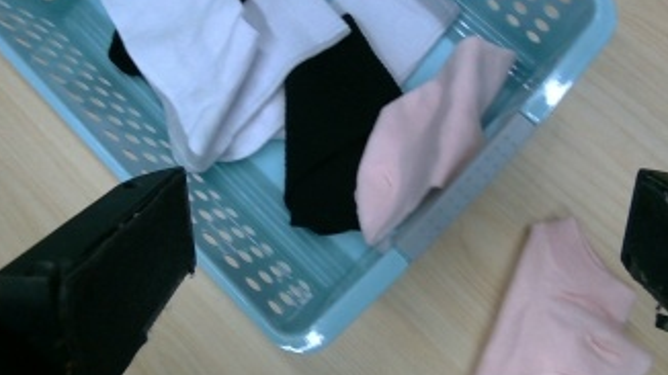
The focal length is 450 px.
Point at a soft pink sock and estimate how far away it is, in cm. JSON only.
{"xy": [414, 167], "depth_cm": 22.7}
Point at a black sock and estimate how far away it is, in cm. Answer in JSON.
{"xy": [341, 87], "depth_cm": 26.3}
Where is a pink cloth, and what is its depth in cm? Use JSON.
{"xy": [560, 353], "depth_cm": 24.4}
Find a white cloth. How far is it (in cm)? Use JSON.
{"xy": [402, 15], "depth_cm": 27.9}
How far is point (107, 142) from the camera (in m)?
0.218
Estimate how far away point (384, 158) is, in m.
0.252
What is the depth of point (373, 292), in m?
0.190
